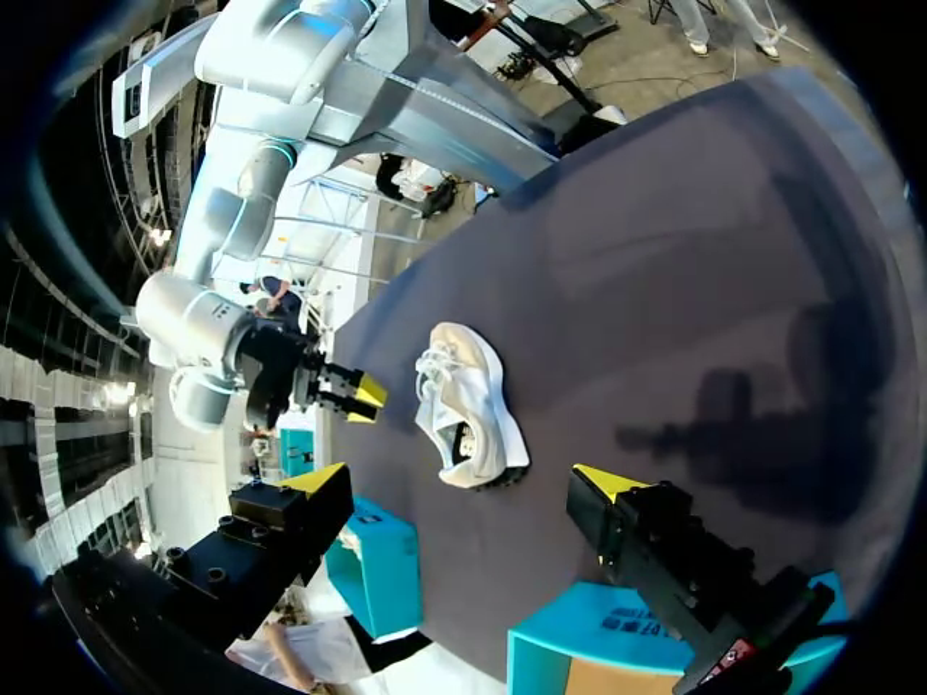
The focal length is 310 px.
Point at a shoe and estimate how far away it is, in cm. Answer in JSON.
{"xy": [465, 416], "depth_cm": 40.2}
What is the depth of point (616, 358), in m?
0.338
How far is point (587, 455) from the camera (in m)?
0.349
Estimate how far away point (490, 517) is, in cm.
45.5
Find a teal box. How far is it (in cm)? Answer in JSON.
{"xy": [381, 590], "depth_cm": 51.6}
